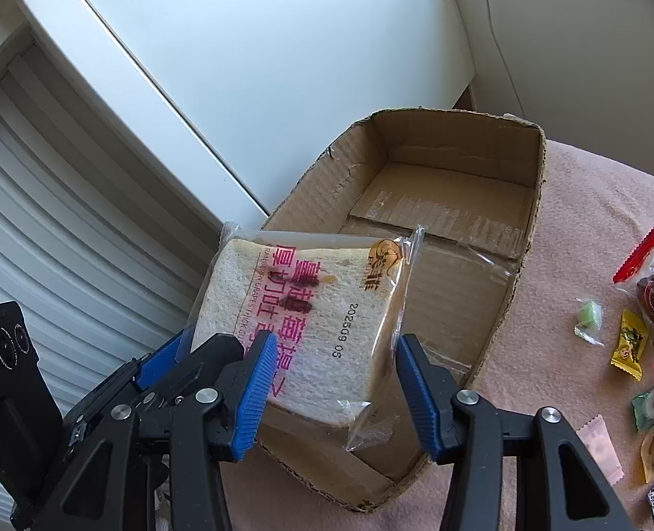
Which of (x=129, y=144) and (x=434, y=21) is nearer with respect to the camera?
(x=129, y=144)

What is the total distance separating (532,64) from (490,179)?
49.2cm

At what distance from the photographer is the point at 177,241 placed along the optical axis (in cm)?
36.9

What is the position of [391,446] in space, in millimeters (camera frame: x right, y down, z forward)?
(38, 108, 152)

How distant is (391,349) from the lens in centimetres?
11.1

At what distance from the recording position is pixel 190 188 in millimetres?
227

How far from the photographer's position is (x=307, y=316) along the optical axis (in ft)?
0.41

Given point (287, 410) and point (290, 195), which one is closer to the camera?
point (287, 410)

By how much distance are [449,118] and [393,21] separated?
264 mm

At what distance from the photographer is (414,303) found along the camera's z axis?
19.8 centimetres

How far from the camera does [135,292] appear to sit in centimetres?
34.8

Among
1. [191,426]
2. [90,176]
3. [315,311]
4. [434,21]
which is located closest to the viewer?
[191,426]

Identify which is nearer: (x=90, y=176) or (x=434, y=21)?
(x=90, y=176)

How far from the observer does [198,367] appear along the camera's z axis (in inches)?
4.34

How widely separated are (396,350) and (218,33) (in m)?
0.28

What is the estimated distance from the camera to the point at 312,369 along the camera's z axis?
11.2 cm

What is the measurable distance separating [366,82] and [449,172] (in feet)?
0.62

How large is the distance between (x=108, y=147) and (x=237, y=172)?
0.18m

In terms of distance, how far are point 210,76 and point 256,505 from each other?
343 millimetres

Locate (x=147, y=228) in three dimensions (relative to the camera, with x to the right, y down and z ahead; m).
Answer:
(-0.231, -0.048, 0.332)

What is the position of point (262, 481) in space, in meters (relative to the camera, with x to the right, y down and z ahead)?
(-0.047, 0.156, 0.171)

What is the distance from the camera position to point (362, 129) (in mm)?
257

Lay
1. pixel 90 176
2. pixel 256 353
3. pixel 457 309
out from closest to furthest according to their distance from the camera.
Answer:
pixel 256 353 → pixel 457 309 → pixel 90 176
